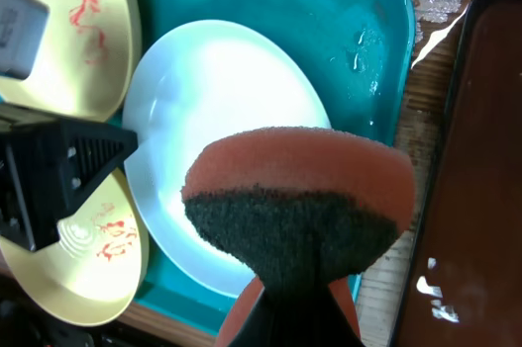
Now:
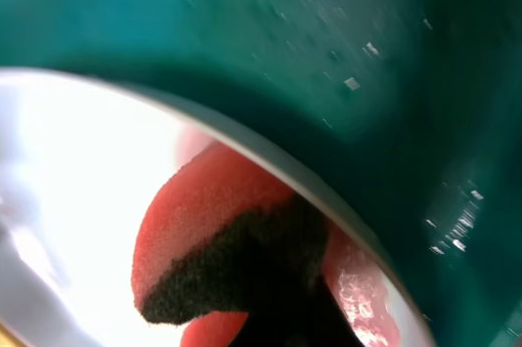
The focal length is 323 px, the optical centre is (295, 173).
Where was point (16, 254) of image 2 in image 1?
[155, 153]
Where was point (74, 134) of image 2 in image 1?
[217, 82]
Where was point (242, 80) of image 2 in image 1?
[296, 57]
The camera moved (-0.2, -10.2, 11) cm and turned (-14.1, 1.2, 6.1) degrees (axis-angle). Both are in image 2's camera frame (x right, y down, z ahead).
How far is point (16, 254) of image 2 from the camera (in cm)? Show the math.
In image 1: (155, 153)
Lens distortion: small
With the camera's turn undone = (155, 153) rotated by (14.1, -1.2, -6.1) degrees = (135, 86)
Parallax in y = 86 - 254 = -168 px
Pixels from centre = 86 - 173 = -87 px
Depth = (focal length * move down - pixels from centre * move ahead) / parallax = (323 * (-10.2) - (-87) * 11) / (-168) = (-3294.6 - (-957)) / (-168) = -2337.6 / (-168) = 13.9 cm
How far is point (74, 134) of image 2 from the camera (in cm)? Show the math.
In image 1: (217, 82)
Lens distortion: small
With the camera's turn undone = (217, 82) rotated by (14.1, -1.2, -6.1) degrees = (186, -2)
Parallax in y = -2 - 134 = -136 px
Pixels from centre = -2 - 173 = -175 px
Depth = (focal length * move down - pixels from centre * move ahead) / parallax = (323 * (-10.2) - (-175) * 11) / (-136) = (-3294.6 - (-1925)) / (-136) = -1369.6 / (-136) = 10.1 cm
